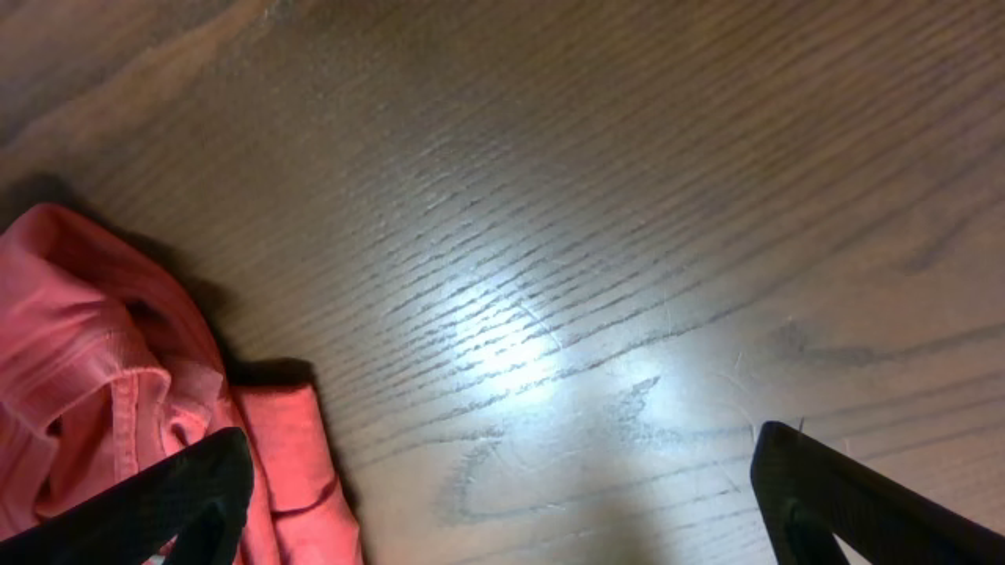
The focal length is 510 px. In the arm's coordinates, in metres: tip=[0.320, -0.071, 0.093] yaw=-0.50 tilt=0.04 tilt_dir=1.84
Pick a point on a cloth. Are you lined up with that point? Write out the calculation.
Cloth: pixel (116, 394)
Spot straight below the gripper: (507, 264)
Offset right in the image: about -0.142 m
Offset up in the image: about -0.042 m
Image right, in the arm's axes = (cos(yaw), sin(yaw)) = (cos(-0.50), sin(-0.50)) = (0.878, -0.479)
Image up, in the arm's axes = (-sin(yaw), cos(yaw)) = (0.479, 0.878)
Move = offset right * image right + offset up * image up = -0.142 * (0.878, -0.479) + (-0.042) * (0.479, 0.878) = (-0.145, 0.031) m
New position = tip + move = (0.320, -0.071) + (-0.145, 0.031) = (0.175, -0.040) m
Distance to move = sqrt((-0.145)^2 + 0.031^2) = 0.148 m
Lined up (within 0.02 m)? 0.148 >= 0.02, so no
